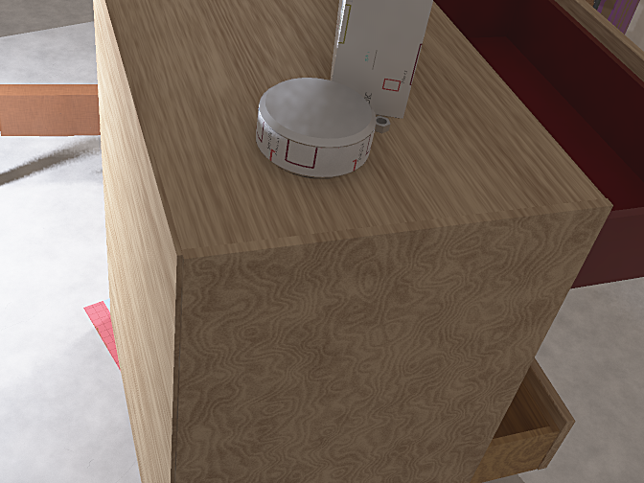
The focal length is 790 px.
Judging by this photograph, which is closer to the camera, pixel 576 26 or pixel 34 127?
pixel 576 26

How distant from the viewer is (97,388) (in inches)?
41.36

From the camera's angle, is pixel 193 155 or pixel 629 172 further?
pixel 629 172

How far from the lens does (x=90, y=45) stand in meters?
1.677

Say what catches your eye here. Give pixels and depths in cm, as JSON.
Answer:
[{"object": "can", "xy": [314, 127], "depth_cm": 54.2}]

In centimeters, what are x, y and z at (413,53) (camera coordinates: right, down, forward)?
(6.9, -14.1, 59.0)

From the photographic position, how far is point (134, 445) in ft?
3.256

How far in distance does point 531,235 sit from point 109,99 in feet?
1.411

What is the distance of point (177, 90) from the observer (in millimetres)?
614

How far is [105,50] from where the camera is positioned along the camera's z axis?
29.42 inches

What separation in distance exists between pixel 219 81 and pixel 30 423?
0.590 metres

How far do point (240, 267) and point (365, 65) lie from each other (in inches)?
7.85

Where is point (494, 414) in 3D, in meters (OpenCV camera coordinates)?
(0.166, 0.166, 0.757)

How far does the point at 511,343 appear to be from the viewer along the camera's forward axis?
2.215 ft

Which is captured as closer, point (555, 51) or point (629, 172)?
point (629, 172)

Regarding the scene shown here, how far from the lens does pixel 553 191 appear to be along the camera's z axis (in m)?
0.588

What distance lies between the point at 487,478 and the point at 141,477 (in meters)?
0.411

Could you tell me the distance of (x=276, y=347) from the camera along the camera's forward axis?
0.571 metres
